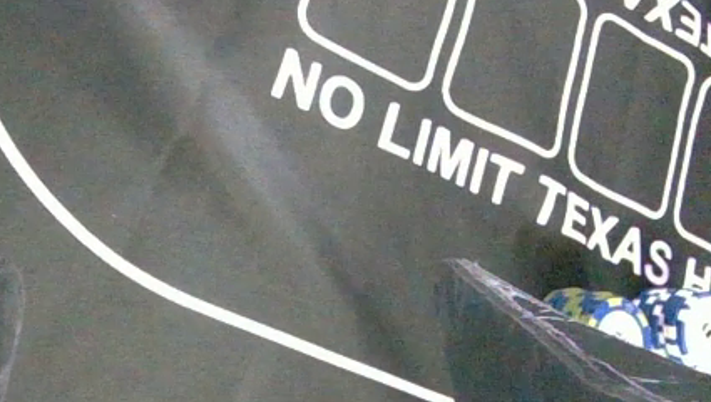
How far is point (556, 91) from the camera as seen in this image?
37.8cm

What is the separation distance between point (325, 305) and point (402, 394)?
0.173ft

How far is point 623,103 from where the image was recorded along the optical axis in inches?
15.79

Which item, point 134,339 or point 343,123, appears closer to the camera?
point 134,339

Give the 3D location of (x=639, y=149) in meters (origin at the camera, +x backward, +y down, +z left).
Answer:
(-0.404, -0.027, -0.145)

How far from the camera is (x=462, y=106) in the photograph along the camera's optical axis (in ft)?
1.136

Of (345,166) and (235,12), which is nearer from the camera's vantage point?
(235,12)

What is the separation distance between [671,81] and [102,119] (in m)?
0.312

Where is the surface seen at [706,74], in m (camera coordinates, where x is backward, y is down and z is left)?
(-0.437, -0.071, -0.192)

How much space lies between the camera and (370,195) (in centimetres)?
31.6

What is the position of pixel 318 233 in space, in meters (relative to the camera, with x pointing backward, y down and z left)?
(-0.301, 0.013, 0.016)

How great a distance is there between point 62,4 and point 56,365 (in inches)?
5.24

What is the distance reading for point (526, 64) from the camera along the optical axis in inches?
14.53

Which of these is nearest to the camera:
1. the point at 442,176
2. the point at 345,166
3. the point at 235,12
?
the point at 235,12

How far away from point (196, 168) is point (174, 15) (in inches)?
2.41

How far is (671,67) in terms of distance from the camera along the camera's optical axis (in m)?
0.423

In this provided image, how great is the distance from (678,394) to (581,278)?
297 mm

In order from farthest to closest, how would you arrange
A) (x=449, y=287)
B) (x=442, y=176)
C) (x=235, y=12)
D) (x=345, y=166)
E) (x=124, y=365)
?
(x=442, y=176)
(x=345, y=166)
(x=235, y=12)
(x=124, y=365)
(x=449, y=287)

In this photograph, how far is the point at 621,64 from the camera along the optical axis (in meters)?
0.404

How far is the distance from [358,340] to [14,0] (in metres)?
0.191

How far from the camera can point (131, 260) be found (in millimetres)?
259

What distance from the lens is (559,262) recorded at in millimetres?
367

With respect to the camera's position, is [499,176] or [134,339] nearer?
[134,339]
